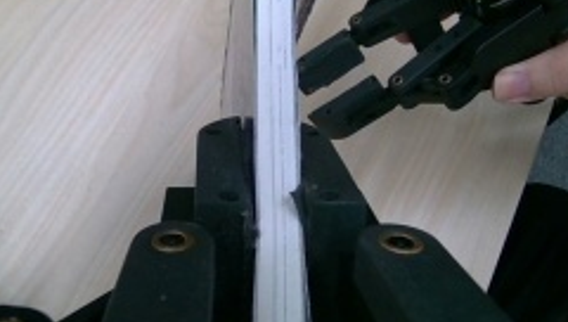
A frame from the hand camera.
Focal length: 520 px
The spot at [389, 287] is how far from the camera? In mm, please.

approx. 67 millimetres

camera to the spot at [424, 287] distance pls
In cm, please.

approx. 6.7 centimetres

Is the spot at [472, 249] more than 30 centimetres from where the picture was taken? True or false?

true

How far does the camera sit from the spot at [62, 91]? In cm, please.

approx. 36.1 centimetres

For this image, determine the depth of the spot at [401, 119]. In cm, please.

approx. 38.8 centimetres

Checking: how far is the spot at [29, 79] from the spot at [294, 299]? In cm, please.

approx. 35.2 centimetres

